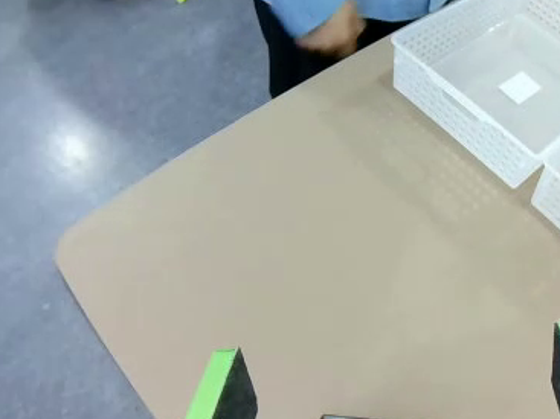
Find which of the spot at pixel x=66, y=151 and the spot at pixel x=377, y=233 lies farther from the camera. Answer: spot at pixel x=66, y=151
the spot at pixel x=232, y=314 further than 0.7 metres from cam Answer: No
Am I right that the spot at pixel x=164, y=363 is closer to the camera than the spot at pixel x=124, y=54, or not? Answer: Yes
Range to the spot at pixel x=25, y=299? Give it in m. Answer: 1.49
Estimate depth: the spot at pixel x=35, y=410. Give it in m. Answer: 1.32
